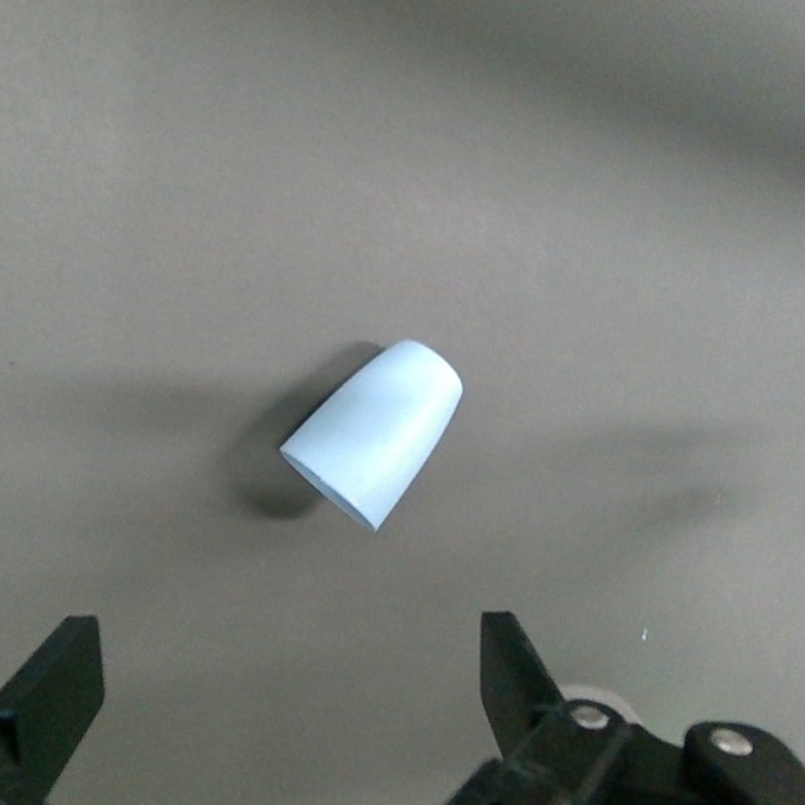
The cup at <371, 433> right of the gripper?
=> yes
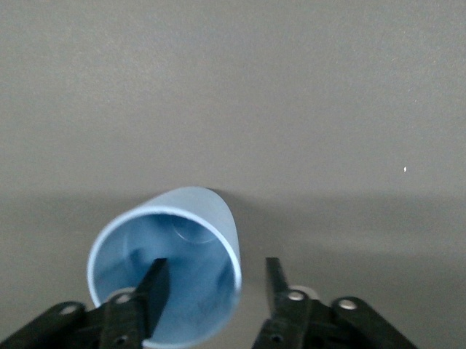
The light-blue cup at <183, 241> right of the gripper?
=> no
